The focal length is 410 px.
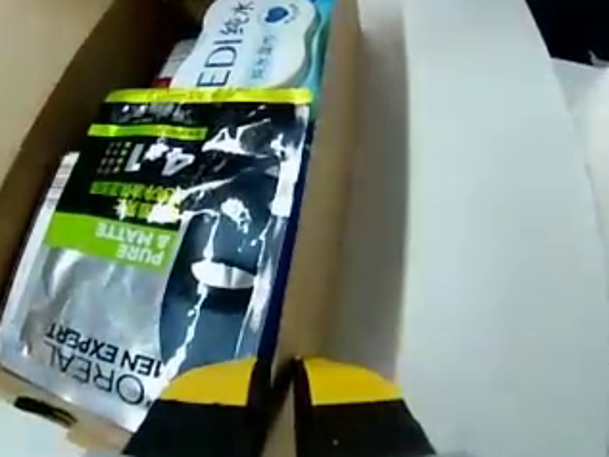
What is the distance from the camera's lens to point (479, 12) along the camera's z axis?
27.6 centimetres

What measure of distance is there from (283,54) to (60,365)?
18.2 centimetres

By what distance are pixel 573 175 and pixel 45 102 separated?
0.30m

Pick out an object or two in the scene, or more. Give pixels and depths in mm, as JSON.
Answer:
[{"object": "white bench", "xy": [471, 217], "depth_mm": 206}]

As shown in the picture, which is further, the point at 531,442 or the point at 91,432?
the point at 531,442

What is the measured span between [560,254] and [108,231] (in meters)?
0.23

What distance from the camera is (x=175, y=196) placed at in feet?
0.55

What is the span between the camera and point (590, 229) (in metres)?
0.19

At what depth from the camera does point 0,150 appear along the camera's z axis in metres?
0.16

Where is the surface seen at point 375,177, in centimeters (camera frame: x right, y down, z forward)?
(4.1, -2.8, 22.8)

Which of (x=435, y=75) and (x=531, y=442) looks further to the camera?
(x=435, y=75)

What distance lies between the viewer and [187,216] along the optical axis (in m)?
0.16

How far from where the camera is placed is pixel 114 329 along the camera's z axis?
0.15 metres

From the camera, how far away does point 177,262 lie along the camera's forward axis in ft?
0.51

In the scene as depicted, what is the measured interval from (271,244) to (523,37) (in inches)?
10.17

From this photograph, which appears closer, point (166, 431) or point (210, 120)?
point (166, 431)

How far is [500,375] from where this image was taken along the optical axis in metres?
0.17

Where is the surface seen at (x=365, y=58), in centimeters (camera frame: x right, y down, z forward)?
(4.6, -12.1, 27.1)
